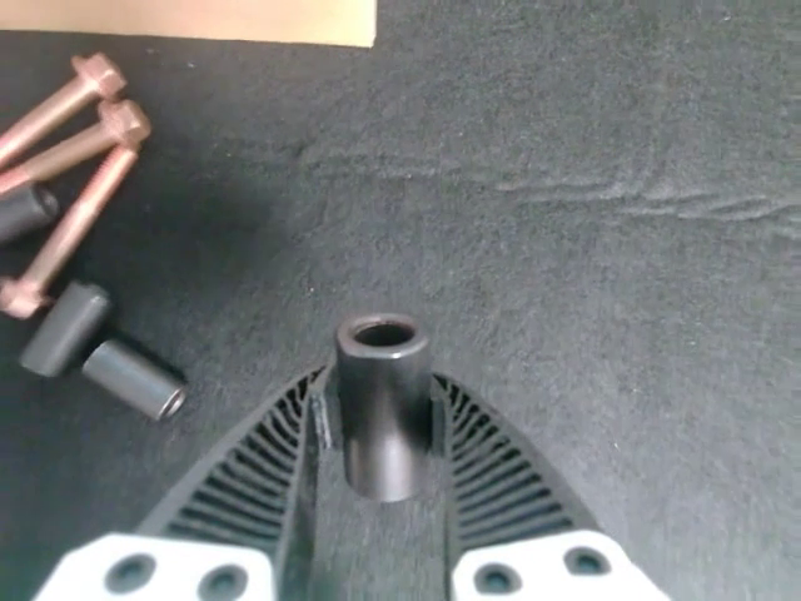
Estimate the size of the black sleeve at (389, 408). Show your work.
Real span ≈ 4.3 cm
Opposite edges: (381, 314), (397, 500)
Span in pixels = √((397 − 381)² + (500 − 314)²) = 187 px
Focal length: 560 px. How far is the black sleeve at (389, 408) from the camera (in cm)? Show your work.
Distance from the camera = focal length × real span / span in pixels = 560 × 4.3 / 187 = 12.9 cm
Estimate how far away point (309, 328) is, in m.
0.227
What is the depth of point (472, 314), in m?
0.230
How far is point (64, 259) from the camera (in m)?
0.219
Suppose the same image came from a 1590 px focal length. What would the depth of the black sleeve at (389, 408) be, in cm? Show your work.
Distance from the camera = focal length × real span / span in pixels = 1590 × 4.3 / 187 = 36.6 cm
